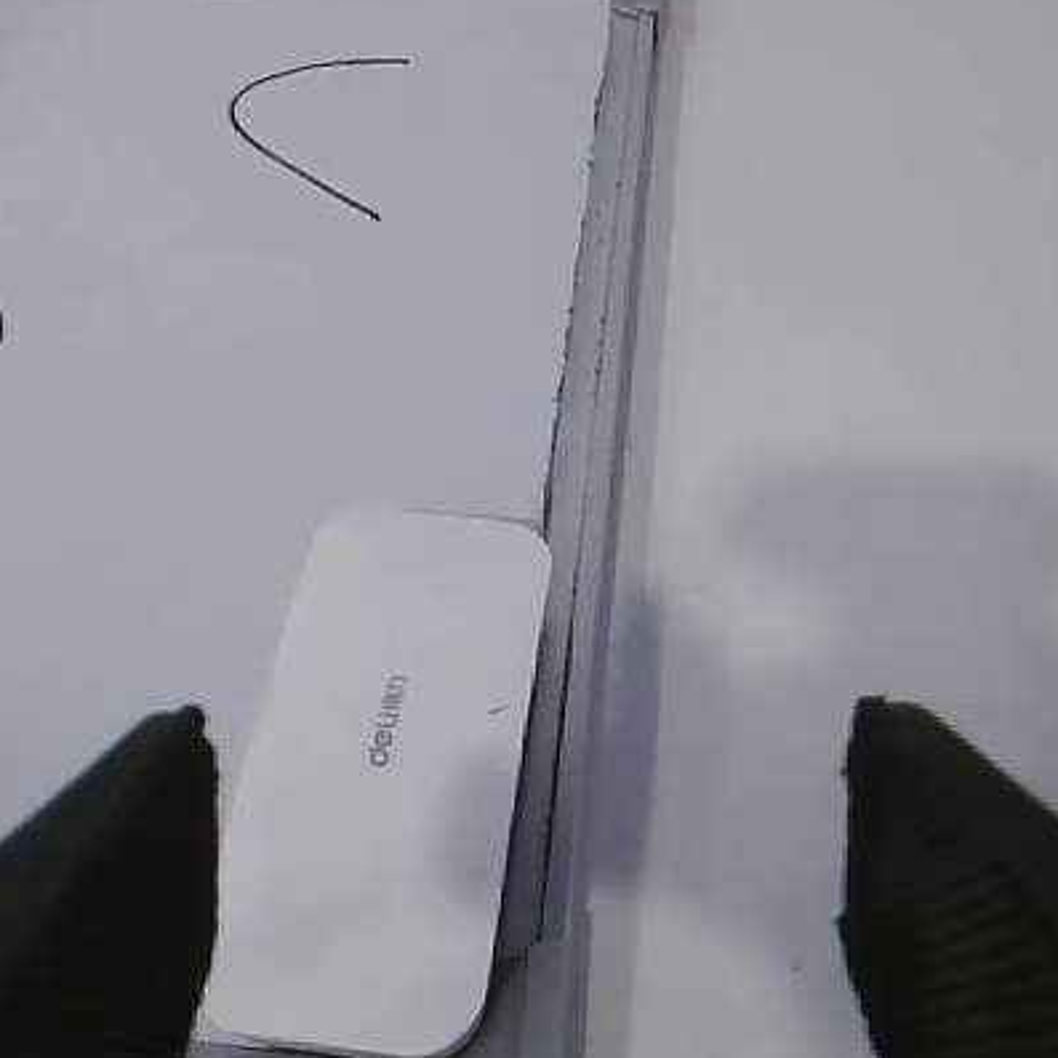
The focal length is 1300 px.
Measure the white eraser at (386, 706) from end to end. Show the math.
True span ≈ 13.0 cm
Edges: (335, 1052), (415, 514)
Apparent span = √((415 - 335)² + (1052 - 514)²) = 544 px
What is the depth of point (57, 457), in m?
0.386
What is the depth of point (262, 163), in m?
0.463
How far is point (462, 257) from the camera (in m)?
0.434
